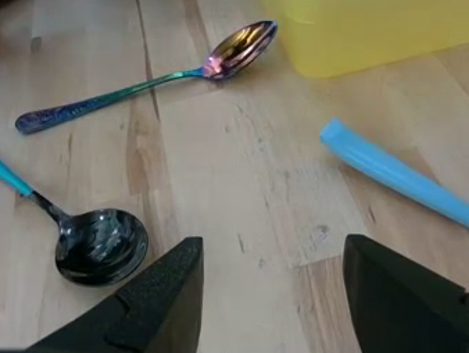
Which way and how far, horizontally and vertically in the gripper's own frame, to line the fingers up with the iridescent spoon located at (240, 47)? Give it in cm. Move the gripper 0.7 cm left and 3.4 cm up.
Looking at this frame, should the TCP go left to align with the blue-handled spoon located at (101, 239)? Yes.
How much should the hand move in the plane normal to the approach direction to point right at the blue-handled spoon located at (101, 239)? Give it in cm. Go 7.1 cm left and 4.3 cm down.
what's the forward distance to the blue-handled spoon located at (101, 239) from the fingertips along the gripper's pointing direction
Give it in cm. About 8.8 cm, forward only.
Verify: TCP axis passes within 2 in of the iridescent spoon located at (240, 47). Yes.
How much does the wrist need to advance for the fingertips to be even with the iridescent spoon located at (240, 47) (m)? Approximately 0.193 m.
